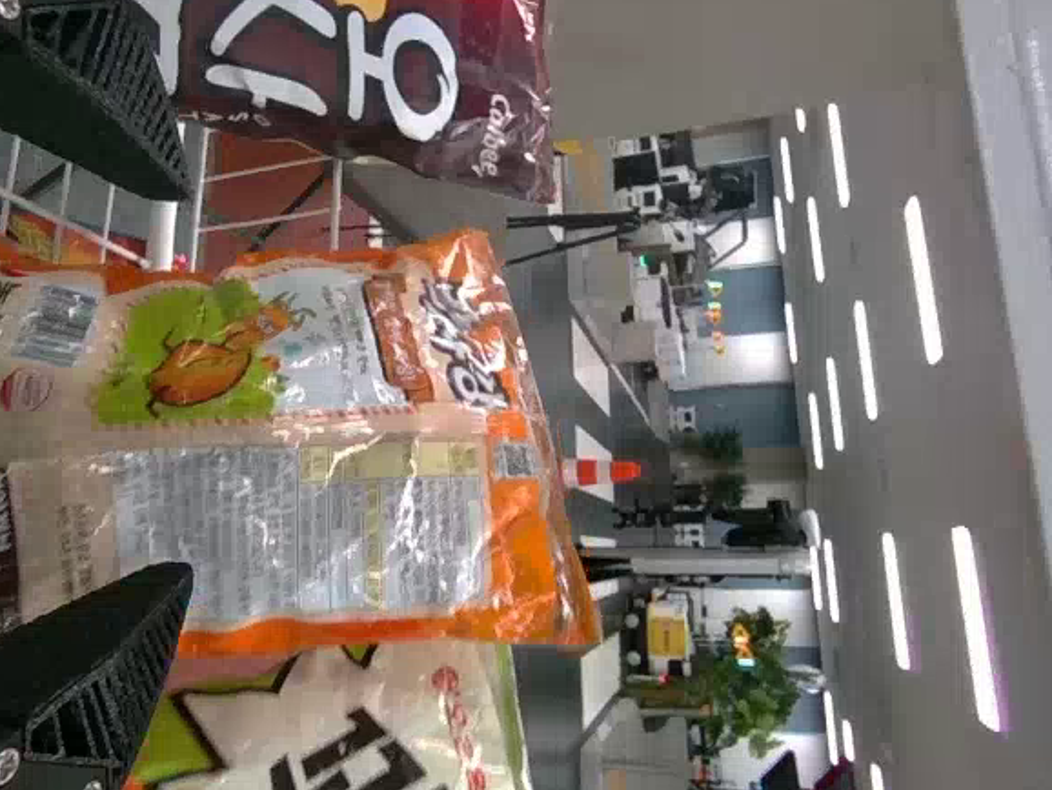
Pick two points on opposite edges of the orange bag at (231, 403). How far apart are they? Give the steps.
Real size ≈ 12.7 cm
Endpoints: (226, 269), (242, 653)
Size in the image = √((242 − 226)² + (653 − 269)²) = 384 px
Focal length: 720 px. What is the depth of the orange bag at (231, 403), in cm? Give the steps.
Distance from the camera = focal length × real size ÷ size in the image = 720 × 12.7 ÷ 384 = 23.8 cm
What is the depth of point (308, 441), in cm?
21.8
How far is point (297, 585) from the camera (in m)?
0.219
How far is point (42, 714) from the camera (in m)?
0.099
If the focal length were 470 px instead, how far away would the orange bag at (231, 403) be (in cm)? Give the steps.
Distance from the camera = focal length × real size ÷ size in the image = 470 × 12.7 ÷ 384 = 15.5 cm
